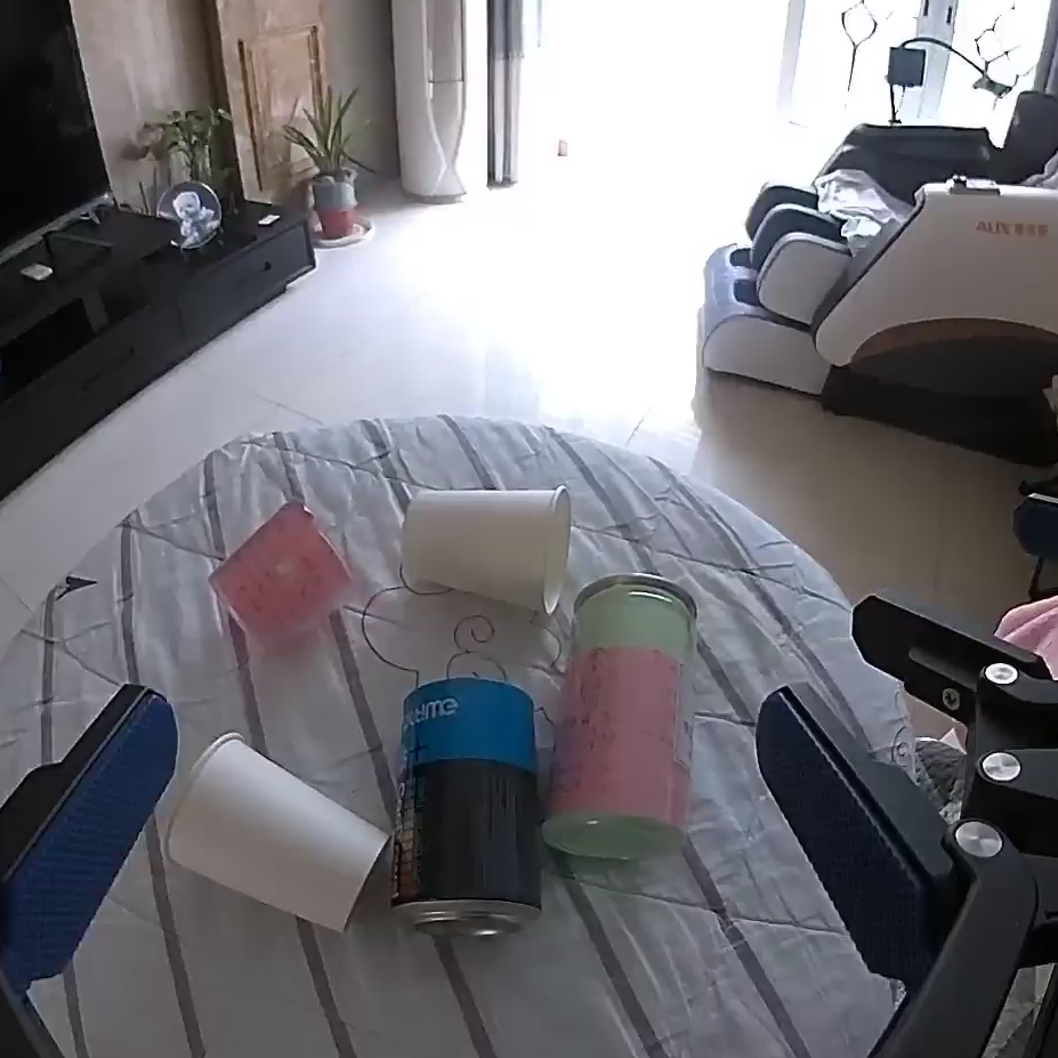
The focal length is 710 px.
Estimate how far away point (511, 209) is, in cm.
252.6
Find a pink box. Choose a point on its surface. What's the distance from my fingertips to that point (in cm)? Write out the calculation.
Where the fingertips would meet: at (460, 671), depth ~ 13.1 cm
Pink box: at (284, 588), depth ~ 36.4 cm
Forward = object depth - fingertip depth = 36.4 - 13.1 = 23.3 cm
Right of the fingertips ~ -9.4 cm
Down from the fingertips ~ 1.8 cm
Total distance = sqrt(forward**2 + right**2 + down**2) = sqrt(23.3**2 + (-9.4)**2 + 1.8**2) = 25.2 cm
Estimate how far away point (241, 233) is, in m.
1.881
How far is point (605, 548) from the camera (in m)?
0.439
